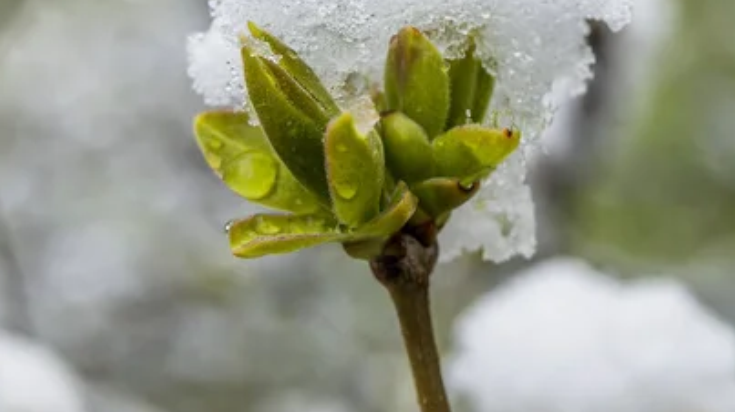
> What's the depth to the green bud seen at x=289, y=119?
Approximately 0.178 metres
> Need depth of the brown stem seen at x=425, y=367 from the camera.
Approximately 0.178 metres
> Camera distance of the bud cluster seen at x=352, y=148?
Approximately 0.174 metres
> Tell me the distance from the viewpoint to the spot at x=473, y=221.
Approximately 0.205 metres
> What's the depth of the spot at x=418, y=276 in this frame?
Approximately 0.180 metres
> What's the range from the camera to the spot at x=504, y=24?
Approximately 0.193 metres
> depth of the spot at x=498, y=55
Approximately 0.193 metres
